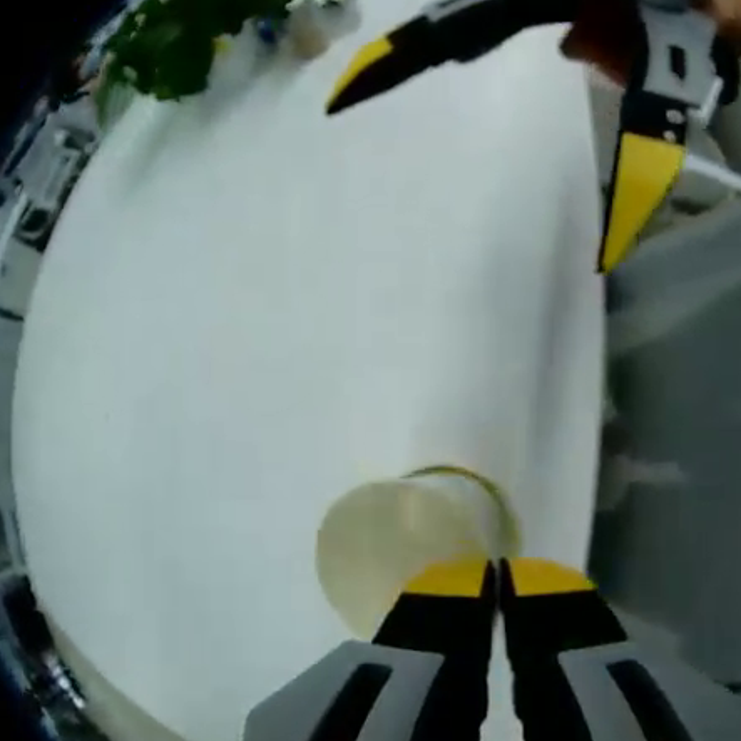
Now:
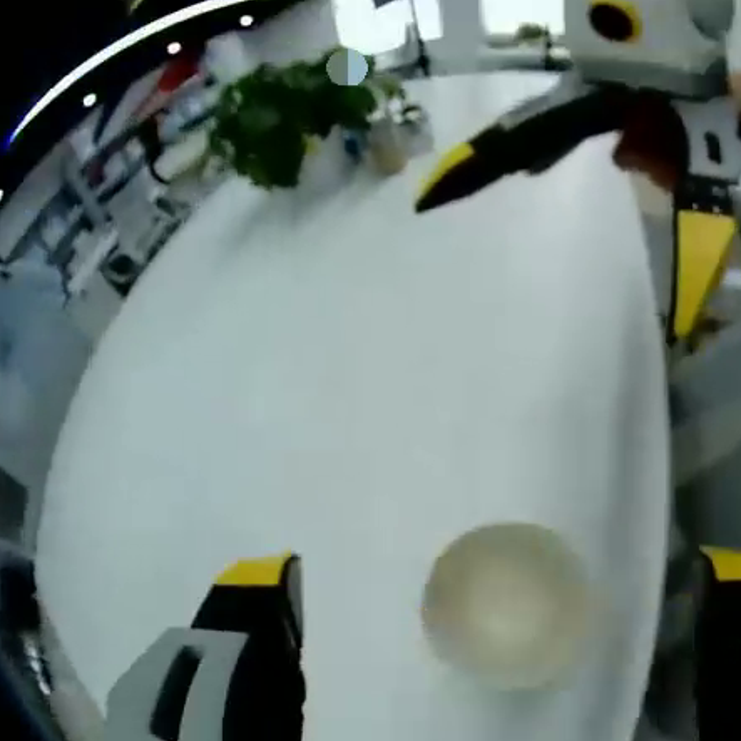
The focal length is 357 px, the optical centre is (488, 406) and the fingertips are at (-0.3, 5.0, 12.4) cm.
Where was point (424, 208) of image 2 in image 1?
[335, 109]
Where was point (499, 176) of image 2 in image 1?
[423, 69]
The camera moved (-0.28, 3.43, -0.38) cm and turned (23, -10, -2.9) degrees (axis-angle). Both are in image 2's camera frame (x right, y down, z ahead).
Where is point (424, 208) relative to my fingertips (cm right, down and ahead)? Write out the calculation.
In image 1: (335, 109)
Lens distortion: too large to triangulate
Estimated depth ≈ 17.8 cm
Right of the camera ≈ -3.7 cm
Down from the camera ≈ -11.3 cm
From the fingertips = (right, down, depth) − fingertips = (-3.7, -11.3, 17.8) − (-0.3, 5.0, 12.4) = (-3.4, -16.3, 5.4) cm
Is that point where the fingertips would close? no
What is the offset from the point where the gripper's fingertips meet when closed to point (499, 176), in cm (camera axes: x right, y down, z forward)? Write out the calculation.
In image 1: (423, 69)
Lens distortion: too large to triangulate
Estimated depth ≈ 16.9 cm
Right of the camera ≈ 0.6 cm
Down from the camera ≈ -12.8 cm
From the fingertips = (right, down, depth) − fingertips = (0.6, -12.8, 16.9) − (-0.3, 5.0, 12.4) = (0.9, -17.8, 4.5) cm
Is that point where the fingertips would close? no
